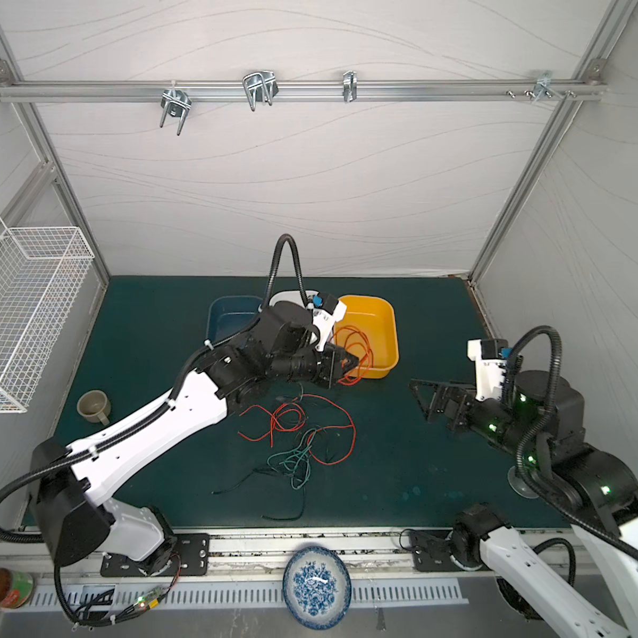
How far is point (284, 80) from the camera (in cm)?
81.9
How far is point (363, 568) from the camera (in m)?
0.740
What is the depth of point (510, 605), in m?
0.702
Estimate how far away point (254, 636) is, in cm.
67.4
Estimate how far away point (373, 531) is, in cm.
78.4
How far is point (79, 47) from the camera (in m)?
0.783
